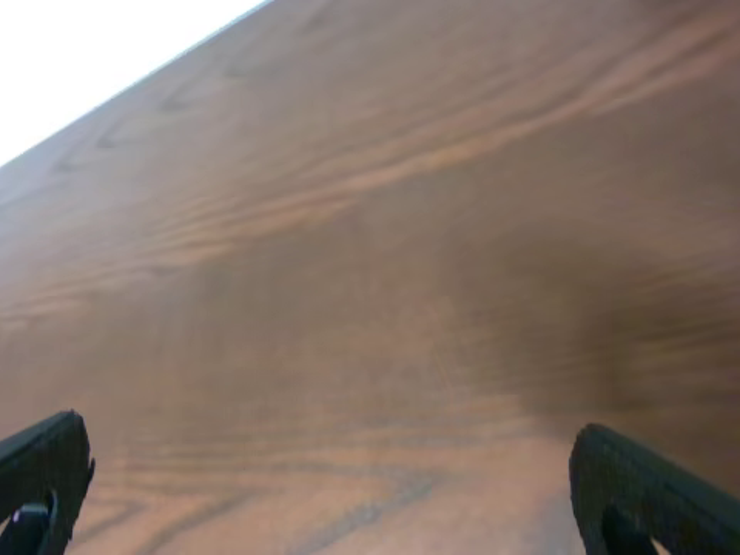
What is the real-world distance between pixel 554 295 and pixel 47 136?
0.770 metres

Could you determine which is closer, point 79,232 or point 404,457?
point 404,457

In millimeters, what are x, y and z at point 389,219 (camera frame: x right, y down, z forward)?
(11, -36, 318)

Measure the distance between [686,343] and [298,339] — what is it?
0.644 feet

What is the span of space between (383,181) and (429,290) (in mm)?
94

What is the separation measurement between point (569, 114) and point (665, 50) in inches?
2.26

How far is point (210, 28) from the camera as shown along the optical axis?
0.592m

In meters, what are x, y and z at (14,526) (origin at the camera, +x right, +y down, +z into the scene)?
(-0.058, 0.041, 0.077)

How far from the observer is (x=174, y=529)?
28.2 centimetres

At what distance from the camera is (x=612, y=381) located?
219mm

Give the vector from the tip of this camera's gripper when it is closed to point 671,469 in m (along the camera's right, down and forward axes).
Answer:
(0.053, -0.006, -0.016)

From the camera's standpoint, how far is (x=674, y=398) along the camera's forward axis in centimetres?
20.7

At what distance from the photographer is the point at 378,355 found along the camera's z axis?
276 millimetres

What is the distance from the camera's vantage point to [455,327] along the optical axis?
263 mm

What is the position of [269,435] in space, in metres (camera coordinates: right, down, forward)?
(-0.058, 0.091, 0.283)

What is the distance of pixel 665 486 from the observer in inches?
2.92

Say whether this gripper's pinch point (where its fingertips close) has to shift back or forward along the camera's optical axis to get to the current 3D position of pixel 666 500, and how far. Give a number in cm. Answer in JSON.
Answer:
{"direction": "back", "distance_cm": 2.1}

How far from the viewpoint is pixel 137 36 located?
598mm

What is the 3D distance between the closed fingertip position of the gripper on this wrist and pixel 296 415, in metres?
0.194

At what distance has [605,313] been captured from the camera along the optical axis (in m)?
0.233

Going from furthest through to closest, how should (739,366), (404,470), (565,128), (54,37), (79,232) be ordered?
(54,37) > (79,232) > (565,128) > (404,470) > (739,366)

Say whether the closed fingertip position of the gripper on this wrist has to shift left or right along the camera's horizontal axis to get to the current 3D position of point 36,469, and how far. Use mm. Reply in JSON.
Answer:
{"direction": "left", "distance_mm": 44}

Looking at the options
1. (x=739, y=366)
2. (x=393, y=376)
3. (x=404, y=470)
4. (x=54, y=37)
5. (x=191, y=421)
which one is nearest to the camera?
(x=739, y=366)

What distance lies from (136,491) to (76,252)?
291mm

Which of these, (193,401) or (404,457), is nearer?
(404,457)

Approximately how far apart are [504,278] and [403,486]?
11.5cm

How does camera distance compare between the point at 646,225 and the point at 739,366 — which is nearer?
the point at 739,366
